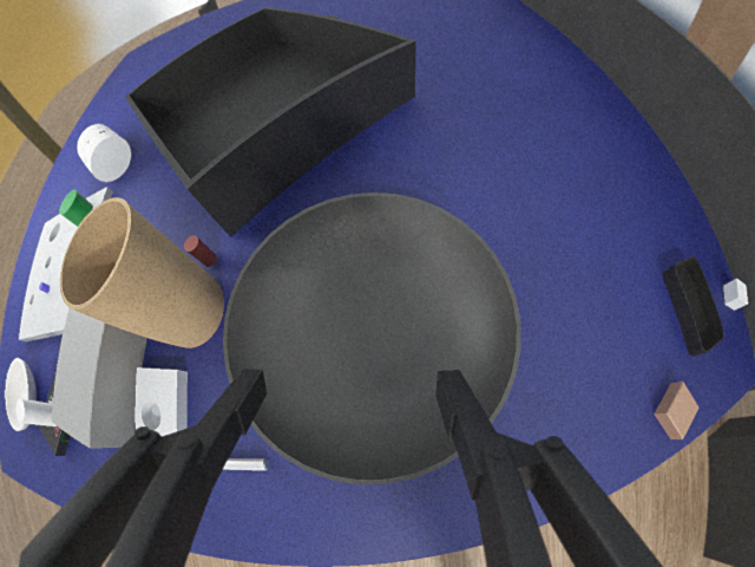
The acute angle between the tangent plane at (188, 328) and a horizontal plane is 88 degrees.
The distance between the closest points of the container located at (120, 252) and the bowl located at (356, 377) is 2.9cm.
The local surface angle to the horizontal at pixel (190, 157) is 0 degrees.
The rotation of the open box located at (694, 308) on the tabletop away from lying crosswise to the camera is 77 degrees.
